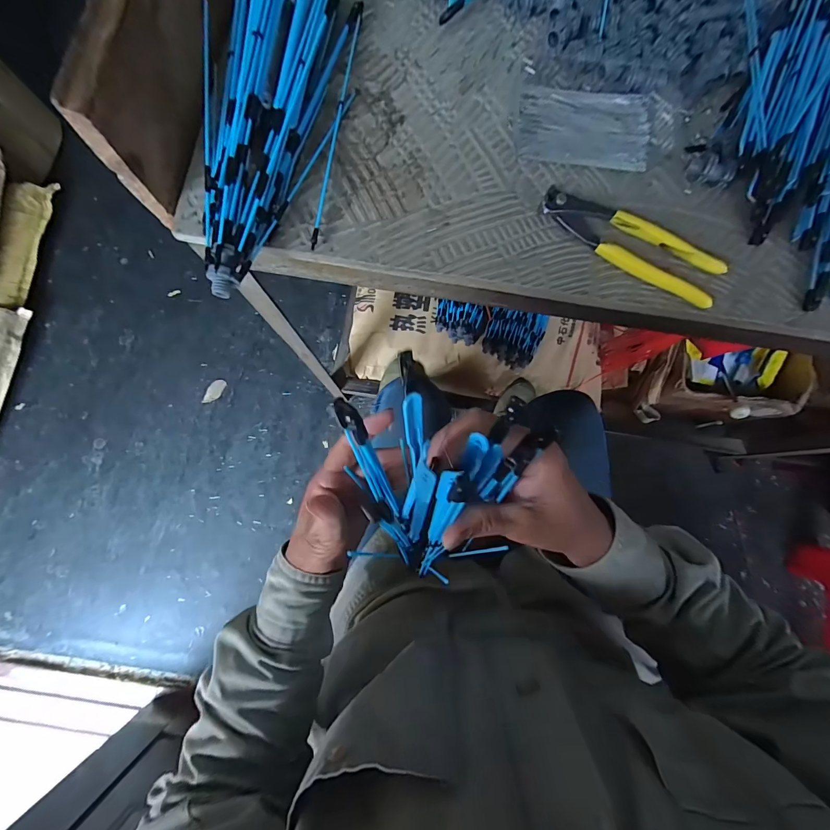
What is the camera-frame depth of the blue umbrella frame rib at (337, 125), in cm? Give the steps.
Opposite edges: (362, 3), (313, 250)
Real span across the line of sight ≈ 22.8 cm
Apparent span = √((362 - 313)² + (250 - 3)²) = 252 px
Focal length ≈ 370 px
Distance from the camera = focal length · real span / apparent span = 370 · 22.8 / 252 = 33.5 cm
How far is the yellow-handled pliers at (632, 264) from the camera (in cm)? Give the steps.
Opposite edges: (548, 187), (724, 275)
Real span across the line of sight ≈ 17.2 cm
Apparent span = √((724 - 548)² + (275 - 187)²) = 197 px
Distance from the camera = focal length · real span / apparent span = 370 · 17.2 / 197 = 32.3 cm
